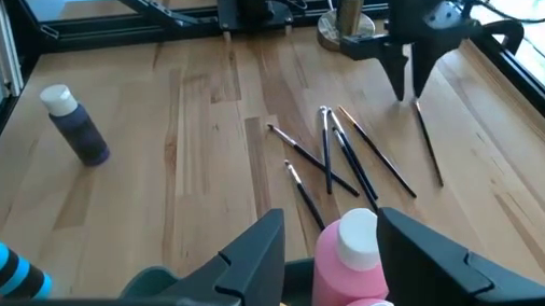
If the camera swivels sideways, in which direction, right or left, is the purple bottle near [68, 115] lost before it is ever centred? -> right
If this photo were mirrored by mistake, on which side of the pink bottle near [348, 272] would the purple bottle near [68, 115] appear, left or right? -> right
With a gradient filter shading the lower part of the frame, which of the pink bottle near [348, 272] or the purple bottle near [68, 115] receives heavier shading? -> the pink bottle
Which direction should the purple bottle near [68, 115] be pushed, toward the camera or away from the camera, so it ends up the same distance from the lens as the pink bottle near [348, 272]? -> toward the camera
